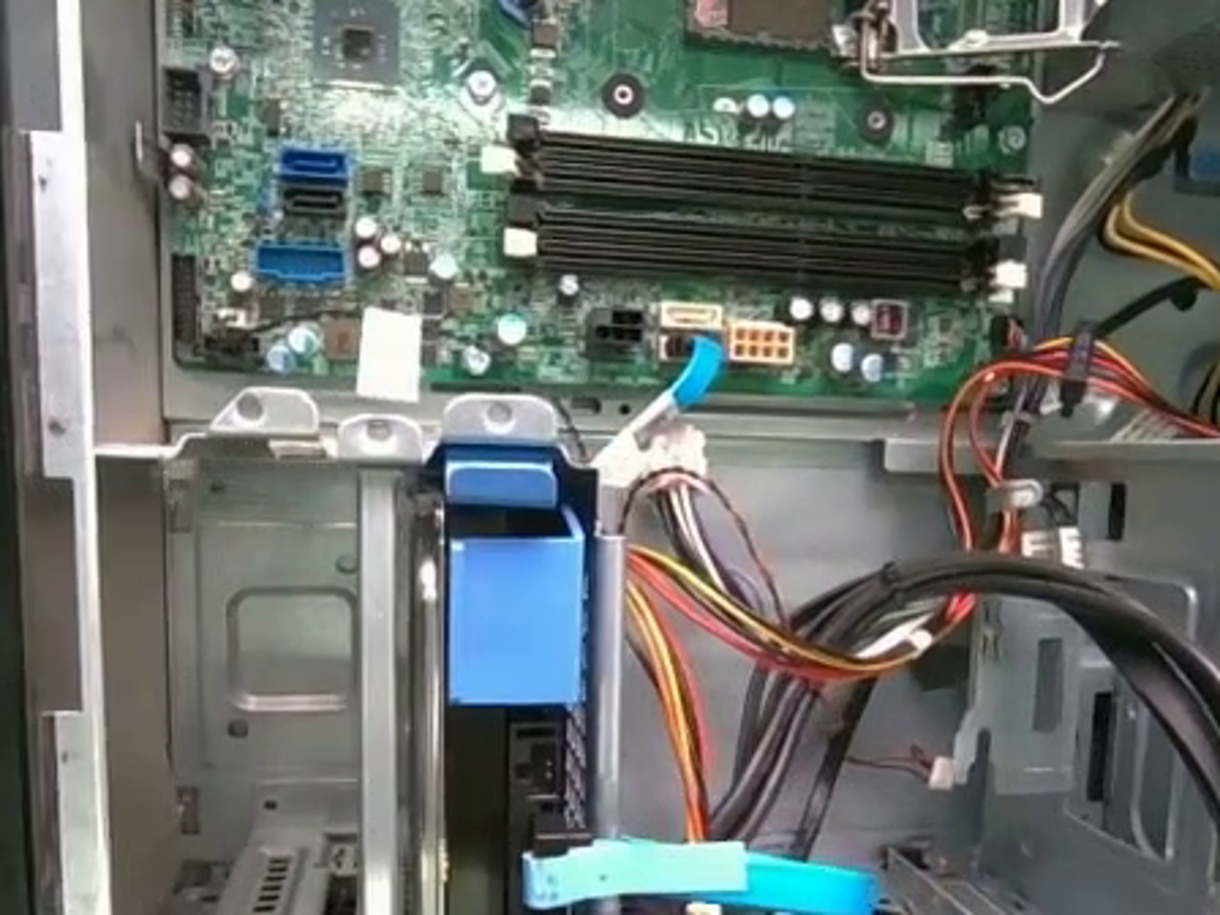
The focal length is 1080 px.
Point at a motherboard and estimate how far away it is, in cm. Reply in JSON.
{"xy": [540, 156], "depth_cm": 28.9}
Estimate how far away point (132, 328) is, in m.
0.250
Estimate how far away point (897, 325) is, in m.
0.317
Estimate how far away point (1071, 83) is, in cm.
30.8
